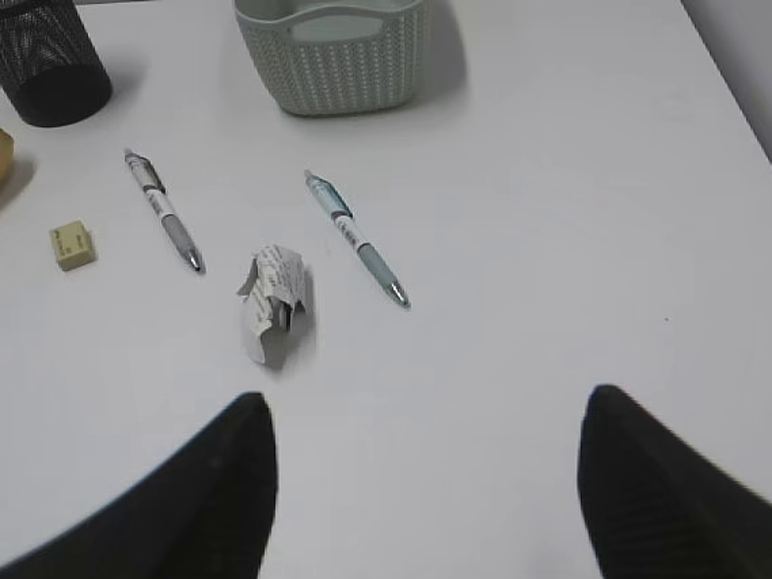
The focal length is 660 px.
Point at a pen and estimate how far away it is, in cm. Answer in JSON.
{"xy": [323, 190], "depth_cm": 48.0}
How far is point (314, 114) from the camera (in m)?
0.538
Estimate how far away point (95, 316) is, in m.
0.422
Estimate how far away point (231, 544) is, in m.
0.097
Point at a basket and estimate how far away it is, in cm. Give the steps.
Position in the image: (327, 57)
Edges: (251, 57), (422, 57)
Apparent span = 422 - 251 = 171 px
True span ≈ 12.7 cm
Distance = focal length * true span / apparent span = 660 * 12.7 / 171 = 49.0 cm
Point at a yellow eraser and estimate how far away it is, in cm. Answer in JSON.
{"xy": [71, 240], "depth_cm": 45.0}
